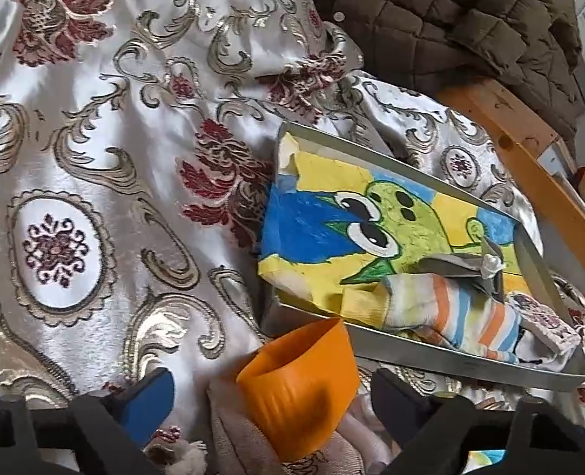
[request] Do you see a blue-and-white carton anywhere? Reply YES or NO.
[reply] NO.
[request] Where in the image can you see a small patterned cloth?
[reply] column 549, row 328
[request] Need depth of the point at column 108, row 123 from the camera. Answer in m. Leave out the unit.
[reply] 0.289
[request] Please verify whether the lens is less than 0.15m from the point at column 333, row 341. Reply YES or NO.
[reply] NO.
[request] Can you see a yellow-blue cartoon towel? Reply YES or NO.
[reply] YES.
